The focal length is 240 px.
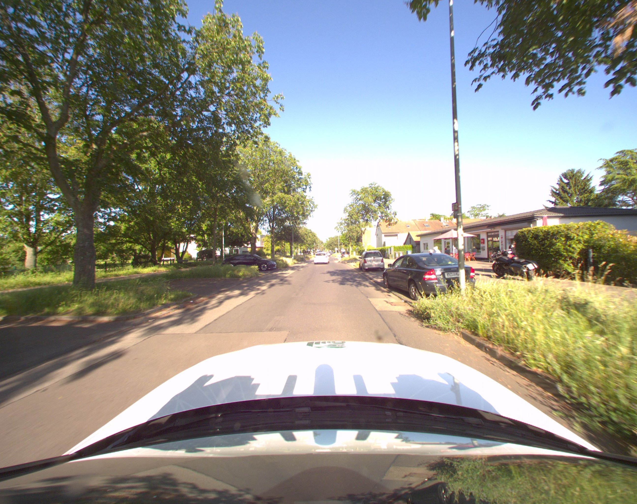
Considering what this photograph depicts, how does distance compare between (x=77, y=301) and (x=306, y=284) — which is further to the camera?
(x=306, y=284)

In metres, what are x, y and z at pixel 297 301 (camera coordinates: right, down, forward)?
(-0.79, 1.58, 7.45)

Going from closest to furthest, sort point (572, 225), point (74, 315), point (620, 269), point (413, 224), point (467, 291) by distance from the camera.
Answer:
point (467, 291), point (74, 315), point (620, 269), point (572, 225), point (413, 224)

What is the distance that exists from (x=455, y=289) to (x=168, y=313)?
7.93m

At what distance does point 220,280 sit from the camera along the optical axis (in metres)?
14.3

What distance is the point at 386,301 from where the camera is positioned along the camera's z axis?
25.1ft

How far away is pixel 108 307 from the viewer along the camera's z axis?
6523 millimetres

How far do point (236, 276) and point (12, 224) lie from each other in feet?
36.2

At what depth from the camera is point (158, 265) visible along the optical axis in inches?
922

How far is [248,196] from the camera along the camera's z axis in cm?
1469

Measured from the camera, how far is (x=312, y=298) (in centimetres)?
793

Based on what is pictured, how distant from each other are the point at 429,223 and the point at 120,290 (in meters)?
66.1

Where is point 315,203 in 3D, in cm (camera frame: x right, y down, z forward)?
(-105, -634, 3283)

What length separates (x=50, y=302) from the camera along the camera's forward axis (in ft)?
21.7

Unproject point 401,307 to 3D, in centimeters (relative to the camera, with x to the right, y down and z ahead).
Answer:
(223, 158, 675)

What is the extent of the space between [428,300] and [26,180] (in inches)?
591

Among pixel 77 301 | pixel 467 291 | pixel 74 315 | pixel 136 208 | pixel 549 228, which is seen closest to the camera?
pixel 467 291

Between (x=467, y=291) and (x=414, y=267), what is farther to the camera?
(x=414, y=267)

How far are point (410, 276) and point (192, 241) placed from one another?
29.1 m

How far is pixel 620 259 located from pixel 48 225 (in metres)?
26.0

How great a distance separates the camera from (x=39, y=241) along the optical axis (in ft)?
45.1

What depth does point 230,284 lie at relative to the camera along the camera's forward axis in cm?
1219

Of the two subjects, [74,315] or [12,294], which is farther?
[12,294]
